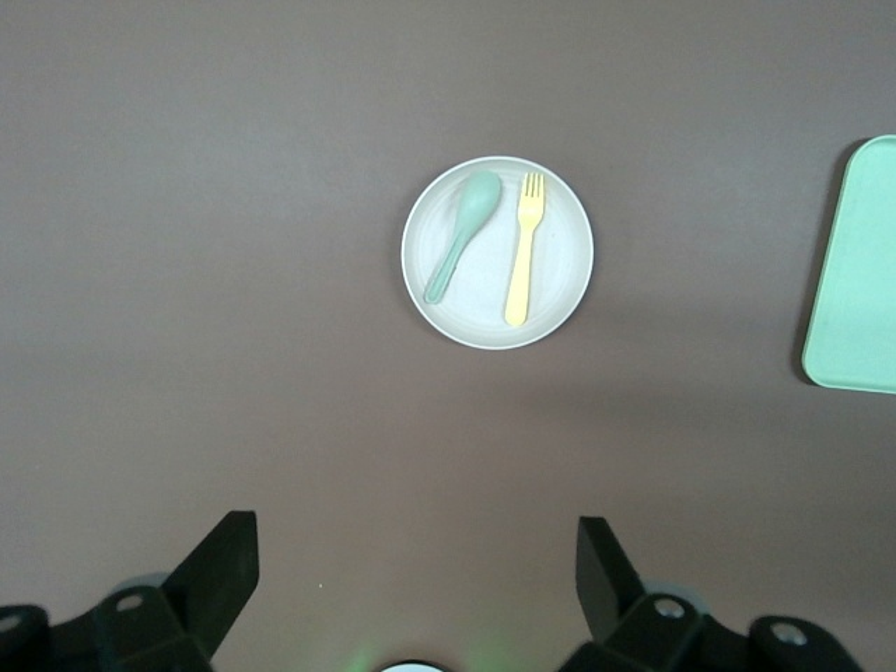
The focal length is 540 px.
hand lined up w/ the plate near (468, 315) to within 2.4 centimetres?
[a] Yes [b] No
b
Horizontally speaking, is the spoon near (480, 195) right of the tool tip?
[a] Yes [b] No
a
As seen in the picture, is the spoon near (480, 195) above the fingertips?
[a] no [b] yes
b
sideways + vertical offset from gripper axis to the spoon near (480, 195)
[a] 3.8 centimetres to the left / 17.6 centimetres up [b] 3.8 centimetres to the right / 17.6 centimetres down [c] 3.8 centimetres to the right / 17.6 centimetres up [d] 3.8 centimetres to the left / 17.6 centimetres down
c
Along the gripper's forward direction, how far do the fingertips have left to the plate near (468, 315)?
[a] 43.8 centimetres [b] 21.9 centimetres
a
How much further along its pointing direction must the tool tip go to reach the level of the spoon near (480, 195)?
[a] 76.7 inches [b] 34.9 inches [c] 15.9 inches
c
